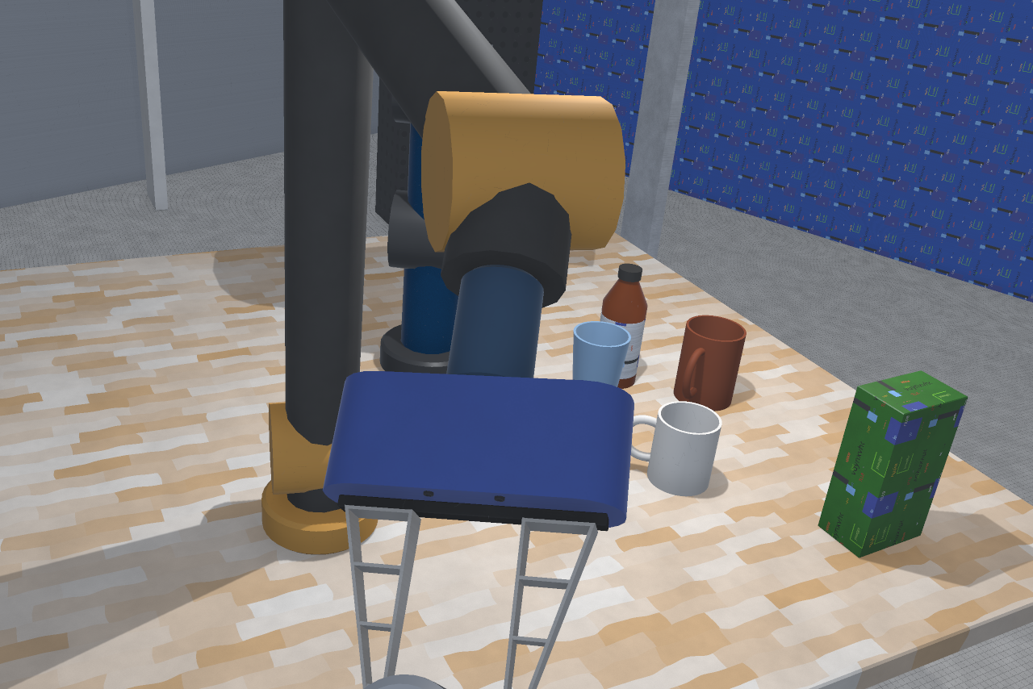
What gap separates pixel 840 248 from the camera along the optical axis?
4.48 metres

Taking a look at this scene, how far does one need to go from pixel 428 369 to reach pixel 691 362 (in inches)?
12.83

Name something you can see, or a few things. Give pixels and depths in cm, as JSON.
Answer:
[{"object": "mug", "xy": [709, 361], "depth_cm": 124.1}, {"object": "box", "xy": [890, 461], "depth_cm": 97.3}]

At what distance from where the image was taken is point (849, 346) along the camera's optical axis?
355.5cm

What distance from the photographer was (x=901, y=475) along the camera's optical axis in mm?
994

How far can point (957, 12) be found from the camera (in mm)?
3960

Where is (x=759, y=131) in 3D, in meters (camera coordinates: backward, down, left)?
(-4.638, -0.994, -1.138)

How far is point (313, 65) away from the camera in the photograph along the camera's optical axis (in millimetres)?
721

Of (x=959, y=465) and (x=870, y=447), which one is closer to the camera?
(x=870, y=447)

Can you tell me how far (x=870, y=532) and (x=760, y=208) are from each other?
3916 millimetres

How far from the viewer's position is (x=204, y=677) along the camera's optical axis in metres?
0.80

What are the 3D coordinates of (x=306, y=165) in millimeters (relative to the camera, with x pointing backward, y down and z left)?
(-766, -138, 162)

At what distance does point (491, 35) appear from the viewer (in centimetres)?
394.9

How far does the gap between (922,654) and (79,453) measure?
2.872ft

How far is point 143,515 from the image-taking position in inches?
38.55

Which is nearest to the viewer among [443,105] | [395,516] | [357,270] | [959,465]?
[395,516]

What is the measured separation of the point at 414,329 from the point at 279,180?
11.697ft

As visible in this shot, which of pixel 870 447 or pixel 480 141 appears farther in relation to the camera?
pixel 870 447
